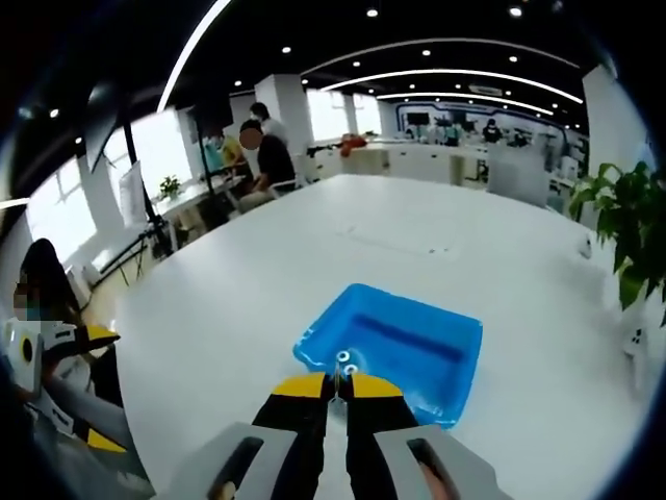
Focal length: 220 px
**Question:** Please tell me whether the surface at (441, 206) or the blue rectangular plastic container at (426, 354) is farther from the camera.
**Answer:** the surface at (441, 206)

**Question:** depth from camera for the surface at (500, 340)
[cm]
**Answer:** roughly 21.6 cm

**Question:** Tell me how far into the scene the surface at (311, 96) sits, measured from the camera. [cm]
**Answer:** roughly 418.4 cm

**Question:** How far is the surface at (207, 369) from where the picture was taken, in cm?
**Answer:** roughly 23.8 cm

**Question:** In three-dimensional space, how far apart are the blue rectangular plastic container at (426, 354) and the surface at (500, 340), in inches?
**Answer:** roughly 4.3 in

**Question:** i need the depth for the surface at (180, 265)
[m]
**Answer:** roughly 0.505 m

